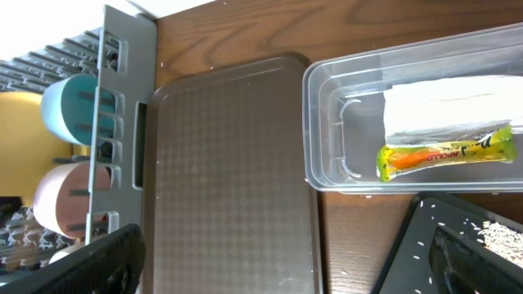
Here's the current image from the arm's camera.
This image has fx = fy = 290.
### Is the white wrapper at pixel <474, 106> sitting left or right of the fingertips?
right

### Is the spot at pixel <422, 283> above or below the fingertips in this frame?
below

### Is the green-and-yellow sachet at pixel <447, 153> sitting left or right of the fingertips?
right

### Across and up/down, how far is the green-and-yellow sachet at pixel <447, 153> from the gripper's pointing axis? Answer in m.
right: 0.173; down: 0.064

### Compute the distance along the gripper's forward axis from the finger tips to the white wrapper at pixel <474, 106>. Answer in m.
0.224

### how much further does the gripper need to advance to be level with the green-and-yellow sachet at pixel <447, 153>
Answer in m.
0.205

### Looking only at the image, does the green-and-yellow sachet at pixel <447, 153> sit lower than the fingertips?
no

